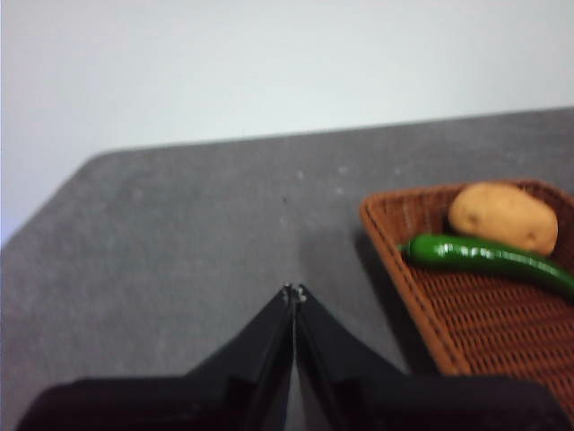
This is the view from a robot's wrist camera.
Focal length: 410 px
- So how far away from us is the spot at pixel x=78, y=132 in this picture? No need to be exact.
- 73 cm.
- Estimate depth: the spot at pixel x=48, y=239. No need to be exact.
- 49 cm.
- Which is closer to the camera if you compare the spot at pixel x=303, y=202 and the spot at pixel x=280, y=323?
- The spot at pixel x=280, y=323.
